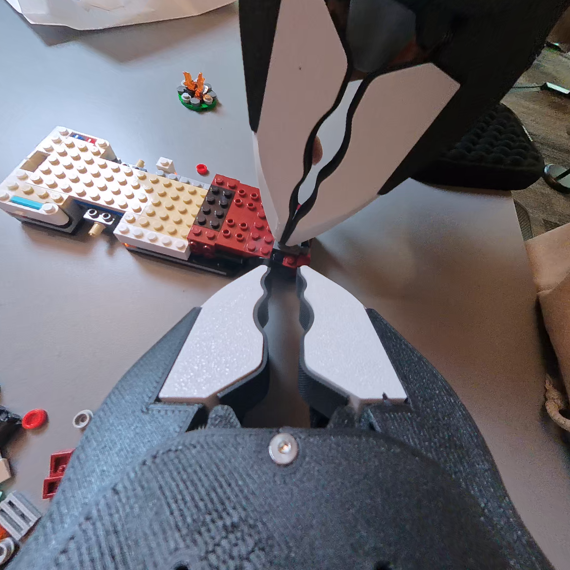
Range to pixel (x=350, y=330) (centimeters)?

approximately 8.4 centimeters

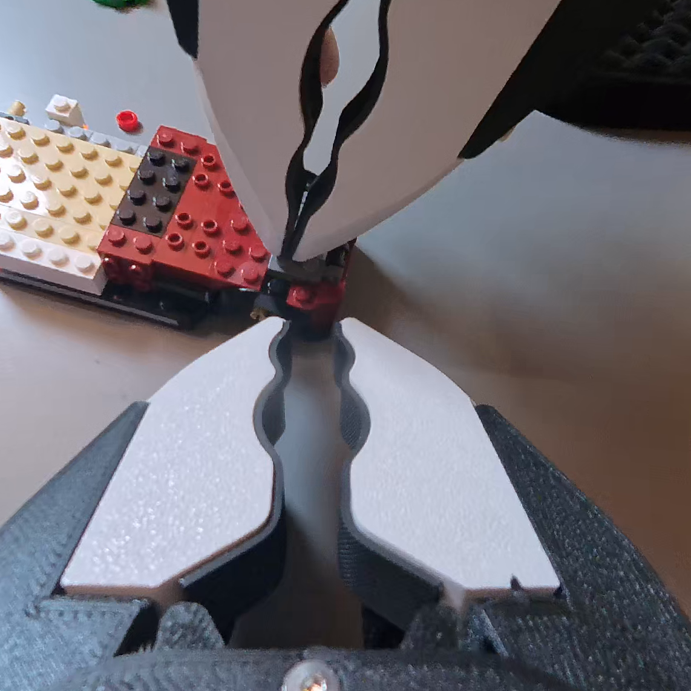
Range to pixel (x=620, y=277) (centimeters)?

approximately 20.5 centimeters

